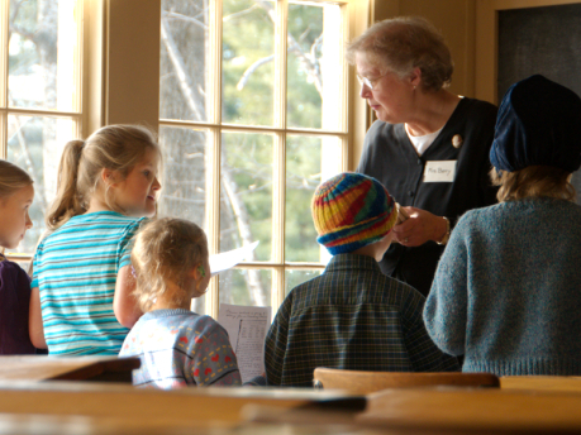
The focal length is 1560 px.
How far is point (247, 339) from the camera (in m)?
5.004
